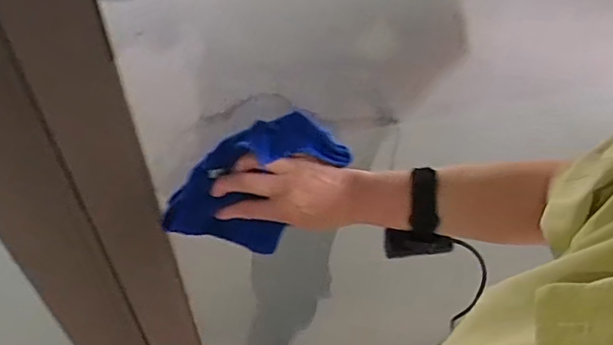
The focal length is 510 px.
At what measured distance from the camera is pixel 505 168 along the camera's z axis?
50.1cm

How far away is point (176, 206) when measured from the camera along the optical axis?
1.698ft

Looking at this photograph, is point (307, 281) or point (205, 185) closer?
point (205, 185)

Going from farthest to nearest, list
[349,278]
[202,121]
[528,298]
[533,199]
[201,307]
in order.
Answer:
[202,121], [349,278], [201,307], [533,199], [528,298]

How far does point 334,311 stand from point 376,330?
146 mm

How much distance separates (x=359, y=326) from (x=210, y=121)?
1350 millimetres

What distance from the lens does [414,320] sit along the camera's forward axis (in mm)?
1559

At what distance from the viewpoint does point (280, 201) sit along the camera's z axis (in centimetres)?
50.3

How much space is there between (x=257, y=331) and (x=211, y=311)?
0.152m

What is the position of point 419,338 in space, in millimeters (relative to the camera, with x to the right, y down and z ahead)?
(344, 504, 1559)

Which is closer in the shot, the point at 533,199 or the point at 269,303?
the point at 533,199

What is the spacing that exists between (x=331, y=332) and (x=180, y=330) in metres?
0.816

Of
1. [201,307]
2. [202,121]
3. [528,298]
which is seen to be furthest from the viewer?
[202,121]

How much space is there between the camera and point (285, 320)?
1.439 meters

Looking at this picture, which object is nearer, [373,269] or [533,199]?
[533,199]

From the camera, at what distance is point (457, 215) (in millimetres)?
513

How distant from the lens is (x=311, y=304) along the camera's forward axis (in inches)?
57.89

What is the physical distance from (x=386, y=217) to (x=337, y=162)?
0.077m

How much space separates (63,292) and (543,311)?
1.885 ft

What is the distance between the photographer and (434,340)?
5.142 feet

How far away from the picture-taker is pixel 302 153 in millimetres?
494

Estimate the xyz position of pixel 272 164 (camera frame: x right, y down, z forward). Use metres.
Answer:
(-0.032, -0.007, 0.492)

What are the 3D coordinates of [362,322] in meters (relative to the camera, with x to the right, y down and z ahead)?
(0.166, 0.445, 1.525)
